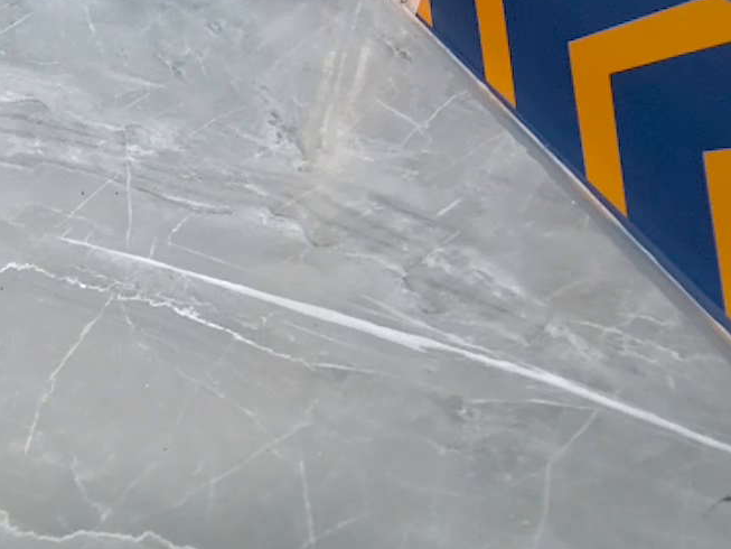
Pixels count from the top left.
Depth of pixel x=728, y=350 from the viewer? Close to 0.293 metres.
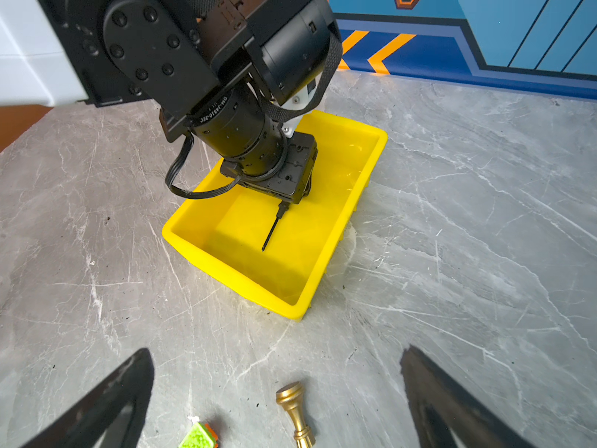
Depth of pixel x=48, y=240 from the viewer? Close to 0.363 metres.
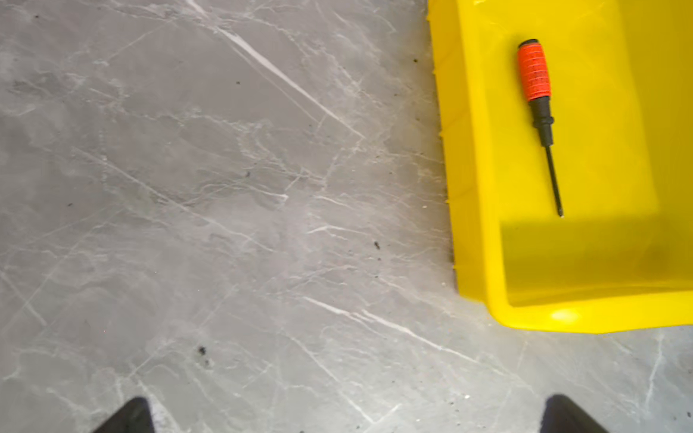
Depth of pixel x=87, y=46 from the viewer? Close to 0.290 metres.
